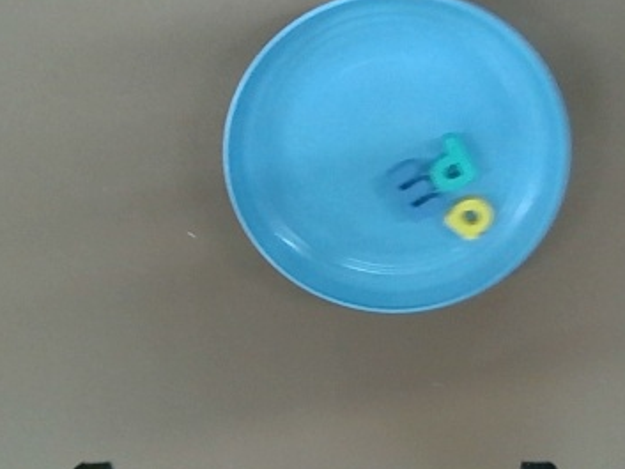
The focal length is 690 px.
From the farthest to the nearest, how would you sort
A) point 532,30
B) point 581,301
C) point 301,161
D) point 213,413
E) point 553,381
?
point 213,413
point 553,381
point 581,301
point 301,161
point 532,30

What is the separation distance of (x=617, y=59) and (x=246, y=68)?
213mm

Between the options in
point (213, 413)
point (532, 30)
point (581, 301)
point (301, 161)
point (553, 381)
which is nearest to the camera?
point (532, 30)

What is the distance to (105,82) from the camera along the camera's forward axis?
409 millimetres

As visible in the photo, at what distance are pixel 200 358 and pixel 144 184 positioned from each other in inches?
5.25

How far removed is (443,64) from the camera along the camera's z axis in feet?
1.252

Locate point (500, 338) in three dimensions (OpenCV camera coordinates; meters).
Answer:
(0.129, 0.072, 0.466)

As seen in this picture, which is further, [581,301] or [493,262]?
[581,301]

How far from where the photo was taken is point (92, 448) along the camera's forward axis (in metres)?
0.537

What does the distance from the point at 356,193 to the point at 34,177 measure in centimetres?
20.2

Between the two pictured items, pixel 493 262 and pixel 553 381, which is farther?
pixel 553 381

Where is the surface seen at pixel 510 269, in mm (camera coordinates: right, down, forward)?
(121, 22, 410)

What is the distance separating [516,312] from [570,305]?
1.45 inches

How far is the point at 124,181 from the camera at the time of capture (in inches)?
17.17

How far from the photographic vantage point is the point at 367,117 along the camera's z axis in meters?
0.399

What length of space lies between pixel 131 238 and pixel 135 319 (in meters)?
0.063

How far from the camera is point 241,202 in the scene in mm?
410

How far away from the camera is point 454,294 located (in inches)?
16.71

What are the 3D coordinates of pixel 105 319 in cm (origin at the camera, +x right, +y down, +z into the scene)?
(-14.1, 5.8, 48.4)

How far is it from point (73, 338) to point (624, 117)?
0.391 m

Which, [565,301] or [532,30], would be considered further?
[565,301]

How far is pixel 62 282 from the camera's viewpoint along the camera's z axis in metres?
0.473

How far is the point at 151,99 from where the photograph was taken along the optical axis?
1.351 ft
